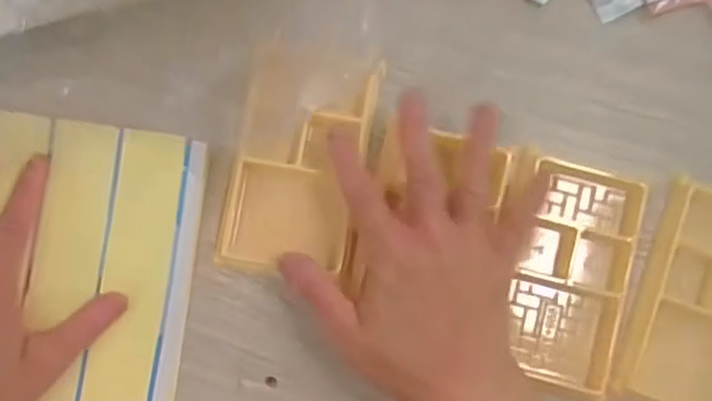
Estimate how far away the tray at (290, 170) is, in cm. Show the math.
Endpoints: (280, 42), (233, 267)
Real size ≈ 13.3 cm
Size in the image = √((280 − 233)² + (267 − 42)²) = 230 px
Focal length ≈ 690 px
Distance = focal length × real size / size in the image = 690 × 13.3 / 230 = 39.9 cm
